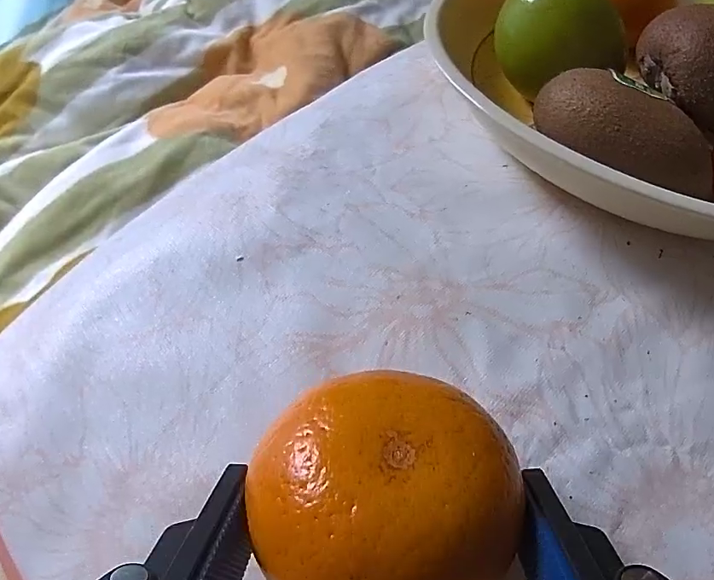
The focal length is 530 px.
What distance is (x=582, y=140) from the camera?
0.140 meters

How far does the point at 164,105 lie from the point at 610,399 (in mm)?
573

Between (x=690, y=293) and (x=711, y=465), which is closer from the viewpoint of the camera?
(x=711, y=465)

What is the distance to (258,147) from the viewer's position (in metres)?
0.214

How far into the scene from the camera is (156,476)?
136mm

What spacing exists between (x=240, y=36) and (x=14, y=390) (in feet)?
1.829

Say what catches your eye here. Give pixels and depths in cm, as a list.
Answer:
- puffy quilt (49, 104): 54.7 cm
- cloth (560, 351): 14.2 cm
- orange (386, 505): 8.1 cm
- bowl (646, 211): 13.8 cm

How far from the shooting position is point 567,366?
5.47 inches

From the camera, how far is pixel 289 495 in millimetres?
86

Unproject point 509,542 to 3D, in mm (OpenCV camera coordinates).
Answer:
(28, 47, 87)

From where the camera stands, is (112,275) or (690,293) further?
(112,275)

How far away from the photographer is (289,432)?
0.315 ft

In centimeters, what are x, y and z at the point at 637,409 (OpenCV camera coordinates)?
(7.8, 3.2, 12.9)

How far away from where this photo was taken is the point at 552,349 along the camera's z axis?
143mm

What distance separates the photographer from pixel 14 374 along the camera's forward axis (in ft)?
0.534

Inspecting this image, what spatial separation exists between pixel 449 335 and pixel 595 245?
0.060 metres

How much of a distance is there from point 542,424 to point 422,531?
6.4 centimetres
